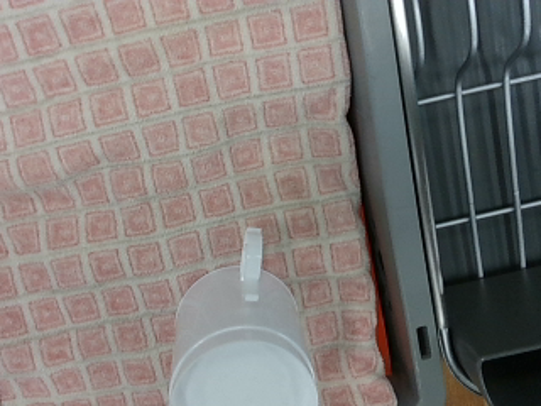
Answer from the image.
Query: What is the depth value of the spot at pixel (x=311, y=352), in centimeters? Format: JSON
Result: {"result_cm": 31.0}
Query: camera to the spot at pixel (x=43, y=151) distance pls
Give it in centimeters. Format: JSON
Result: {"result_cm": 27.5}
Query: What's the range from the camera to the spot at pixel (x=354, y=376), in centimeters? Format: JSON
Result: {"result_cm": 29.9}
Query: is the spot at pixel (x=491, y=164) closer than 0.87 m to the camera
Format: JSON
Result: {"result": true}
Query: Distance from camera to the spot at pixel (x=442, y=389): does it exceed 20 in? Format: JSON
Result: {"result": false}
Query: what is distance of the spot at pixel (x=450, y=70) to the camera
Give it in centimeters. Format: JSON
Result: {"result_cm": 33.8}
